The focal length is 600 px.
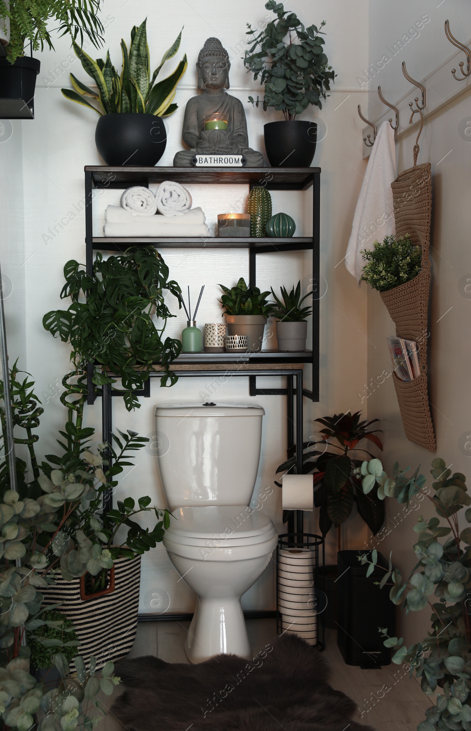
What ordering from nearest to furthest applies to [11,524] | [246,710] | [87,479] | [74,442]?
[11,524] < [87,479] < [246,710] < [74,442]

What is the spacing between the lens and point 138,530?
6.87 feet

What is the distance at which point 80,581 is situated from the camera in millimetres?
1930

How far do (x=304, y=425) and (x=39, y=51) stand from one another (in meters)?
1.80

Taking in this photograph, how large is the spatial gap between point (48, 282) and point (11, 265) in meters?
0.20

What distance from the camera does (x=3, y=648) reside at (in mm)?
1272

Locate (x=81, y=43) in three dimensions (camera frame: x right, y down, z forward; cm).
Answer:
(-55, -114, 212)

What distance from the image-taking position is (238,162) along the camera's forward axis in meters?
2.19

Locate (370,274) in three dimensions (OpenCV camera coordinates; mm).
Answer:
(418, -281, 1854)

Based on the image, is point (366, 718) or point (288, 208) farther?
point (288, 208)

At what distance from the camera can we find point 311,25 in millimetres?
2387

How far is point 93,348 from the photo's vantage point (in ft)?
6.75

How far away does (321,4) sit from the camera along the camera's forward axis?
2391 mm

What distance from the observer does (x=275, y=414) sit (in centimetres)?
248

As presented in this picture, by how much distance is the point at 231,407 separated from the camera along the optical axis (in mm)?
2279

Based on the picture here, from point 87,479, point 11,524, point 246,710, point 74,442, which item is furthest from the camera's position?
point 74,442

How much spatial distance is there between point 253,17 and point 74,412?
1.72 meters

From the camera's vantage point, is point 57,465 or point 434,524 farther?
point 57,465

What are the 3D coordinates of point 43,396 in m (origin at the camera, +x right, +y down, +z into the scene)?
(-0.76, 0.12, 2.38)

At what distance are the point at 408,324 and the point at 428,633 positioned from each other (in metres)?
0.91

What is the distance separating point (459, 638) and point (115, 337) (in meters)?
1.41

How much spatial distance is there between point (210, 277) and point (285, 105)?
70 cm
